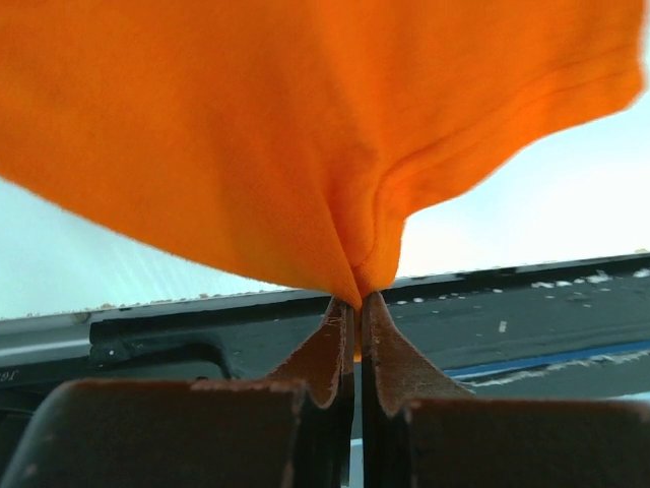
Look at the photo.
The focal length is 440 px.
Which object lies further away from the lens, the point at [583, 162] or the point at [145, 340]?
the point at [145, 340]
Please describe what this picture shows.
A dark, worn two-fingered gripper pinches a piece of orange fabric above a pale surface with a dark, scuffed edge.
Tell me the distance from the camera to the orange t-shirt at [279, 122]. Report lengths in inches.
5.4 in
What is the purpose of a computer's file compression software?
It reduces the size of files so that they take up less storage space.
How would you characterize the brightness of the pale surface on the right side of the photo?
Very bright, nearly washed out.
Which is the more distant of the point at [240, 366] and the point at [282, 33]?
the point at [240, 366]
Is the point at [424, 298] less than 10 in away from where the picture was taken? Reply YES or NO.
YES
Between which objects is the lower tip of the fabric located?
Between the two gripper fingertips.
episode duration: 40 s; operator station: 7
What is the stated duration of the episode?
The stated duration of the episode is 40 seconds.
